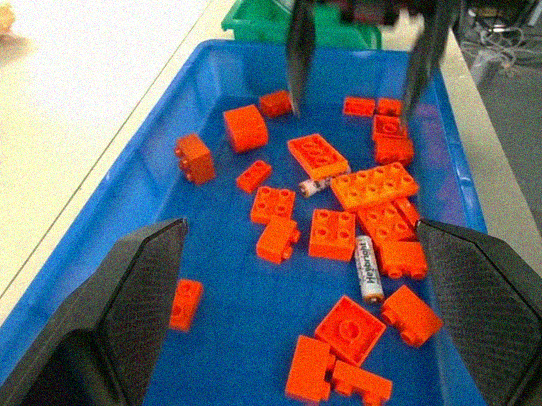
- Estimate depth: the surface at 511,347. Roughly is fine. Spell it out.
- Six centimetres
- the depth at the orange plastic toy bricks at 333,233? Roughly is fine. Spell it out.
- Twenty-three centimetres
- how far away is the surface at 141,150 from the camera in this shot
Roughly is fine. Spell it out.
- Twenty-three centimetres
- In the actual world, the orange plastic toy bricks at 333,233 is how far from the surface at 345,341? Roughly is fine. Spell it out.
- Seven centimetres
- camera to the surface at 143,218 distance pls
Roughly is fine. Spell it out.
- Twenty-four centimetres
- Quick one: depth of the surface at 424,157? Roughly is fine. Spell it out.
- Twenty-six centimetres
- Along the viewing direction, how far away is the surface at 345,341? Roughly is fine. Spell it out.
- Nineteen centimetres
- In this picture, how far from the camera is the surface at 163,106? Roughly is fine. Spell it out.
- Twenty-six centimetres
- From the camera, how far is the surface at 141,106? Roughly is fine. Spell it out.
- Thirty-five centimetres
